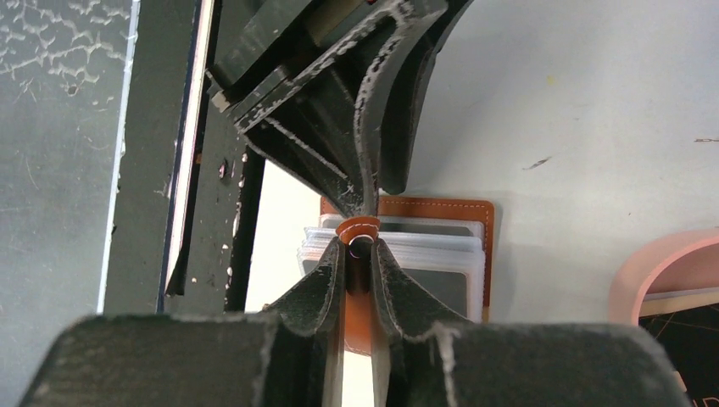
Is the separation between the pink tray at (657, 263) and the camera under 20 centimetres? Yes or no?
yes
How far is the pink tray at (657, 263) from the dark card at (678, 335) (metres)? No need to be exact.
0.05 metres
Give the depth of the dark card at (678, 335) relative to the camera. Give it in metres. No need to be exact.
0.16 metres
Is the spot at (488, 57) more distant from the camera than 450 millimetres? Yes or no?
no
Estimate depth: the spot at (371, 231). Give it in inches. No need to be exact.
6 inches
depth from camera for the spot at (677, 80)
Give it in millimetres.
170 millimetres
